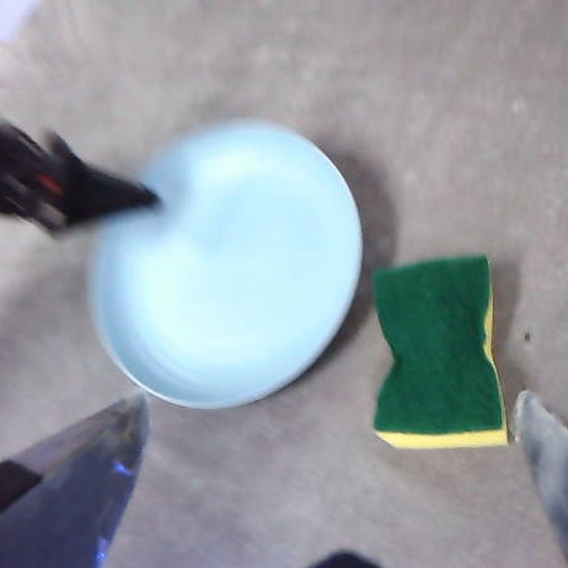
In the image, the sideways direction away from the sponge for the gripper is left.
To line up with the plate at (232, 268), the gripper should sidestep left.
